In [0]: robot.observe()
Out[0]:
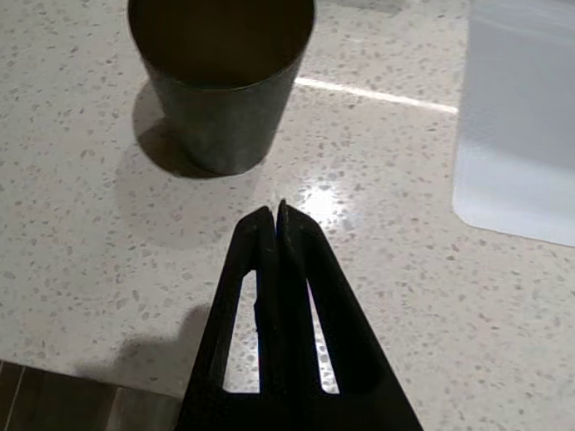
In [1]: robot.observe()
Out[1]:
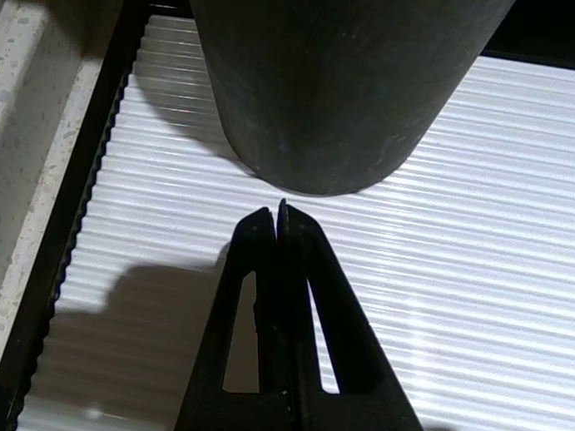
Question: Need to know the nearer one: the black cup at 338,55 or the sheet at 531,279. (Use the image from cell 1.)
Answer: The black cup.

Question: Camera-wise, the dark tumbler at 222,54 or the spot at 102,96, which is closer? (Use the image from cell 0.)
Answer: The dark tumbler at 222,54.

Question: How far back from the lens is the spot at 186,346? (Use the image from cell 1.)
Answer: 139 millimeters.

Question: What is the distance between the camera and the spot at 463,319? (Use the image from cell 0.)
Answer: 312 millimeters.

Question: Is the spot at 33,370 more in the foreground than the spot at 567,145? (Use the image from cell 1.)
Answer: Yes.

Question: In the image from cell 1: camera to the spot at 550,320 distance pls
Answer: 149 millimeters.

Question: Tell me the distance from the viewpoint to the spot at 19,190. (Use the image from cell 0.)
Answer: 308 millimeters.

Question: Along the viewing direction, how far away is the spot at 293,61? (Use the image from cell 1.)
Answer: 100 millimeters.

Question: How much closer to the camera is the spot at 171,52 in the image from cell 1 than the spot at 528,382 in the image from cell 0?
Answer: 128 millimeters.

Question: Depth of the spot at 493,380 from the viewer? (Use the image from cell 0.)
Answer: 302 millimeters.

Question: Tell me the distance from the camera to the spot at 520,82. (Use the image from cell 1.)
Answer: 182 millimeters.

